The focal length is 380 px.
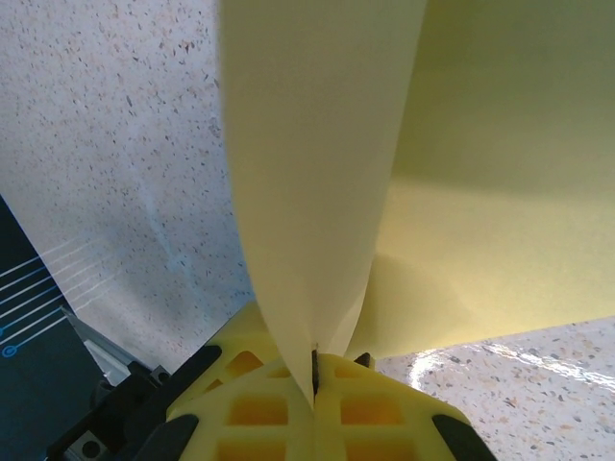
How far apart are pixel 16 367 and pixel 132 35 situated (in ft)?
2.011

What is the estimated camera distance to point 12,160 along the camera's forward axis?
14.55 inches

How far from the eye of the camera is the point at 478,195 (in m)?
0.109

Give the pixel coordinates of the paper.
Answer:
(317, 144)

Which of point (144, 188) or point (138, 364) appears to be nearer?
point (144, 188)

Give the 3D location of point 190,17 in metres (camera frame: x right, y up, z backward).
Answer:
(-0.045, 0.082, -0.141)

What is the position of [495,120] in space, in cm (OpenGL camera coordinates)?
(4.8, 2.9, -9.7)

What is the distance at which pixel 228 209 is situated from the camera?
7.42 inches

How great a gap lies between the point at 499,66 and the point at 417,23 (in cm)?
2.3

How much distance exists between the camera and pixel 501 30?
0.284ft

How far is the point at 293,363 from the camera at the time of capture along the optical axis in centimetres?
7.6

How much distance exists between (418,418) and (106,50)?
20.8 centimetres

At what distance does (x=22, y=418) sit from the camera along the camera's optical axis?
0.582m

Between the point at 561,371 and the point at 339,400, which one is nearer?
the point at 339,400

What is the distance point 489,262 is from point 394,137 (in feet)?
0.160

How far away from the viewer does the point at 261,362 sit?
0.418ft

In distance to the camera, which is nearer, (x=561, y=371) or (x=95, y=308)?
(x=561, y=371)

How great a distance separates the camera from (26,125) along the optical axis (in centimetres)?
29.9
